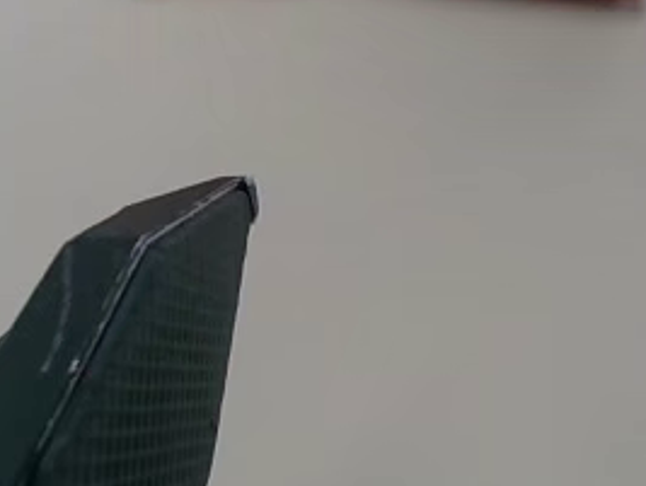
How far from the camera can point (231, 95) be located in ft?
1.097

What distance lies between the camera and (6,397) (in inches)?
2.60

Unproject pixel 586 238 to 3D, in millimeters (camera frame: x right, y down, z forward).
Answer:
(76, -1, 271)

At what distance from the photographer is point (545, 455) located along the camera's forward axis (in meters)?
0.223

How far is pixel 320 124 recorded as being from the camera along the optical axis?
318mm

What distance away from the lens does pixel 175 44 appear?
35.9cm

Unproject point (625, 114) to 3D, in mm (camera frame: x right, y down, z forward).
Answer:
(101, -42, 307)

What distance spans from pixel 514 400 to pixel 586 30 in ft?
0.542

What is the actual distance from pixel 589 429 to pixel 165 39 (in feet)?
0.715

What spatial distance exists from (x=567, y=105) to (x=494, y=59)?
0.117 feet

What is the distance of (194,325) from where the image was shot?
8.5 centimetres

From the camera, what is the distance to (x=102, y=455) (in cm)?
6.9

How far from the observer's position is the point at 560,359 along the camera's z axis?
0.242 meters

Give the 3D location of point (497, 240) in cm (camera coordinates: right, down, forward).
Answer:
(5.0, -0.1, 27.3)

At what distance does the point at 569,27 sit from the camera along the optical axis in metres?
0.342
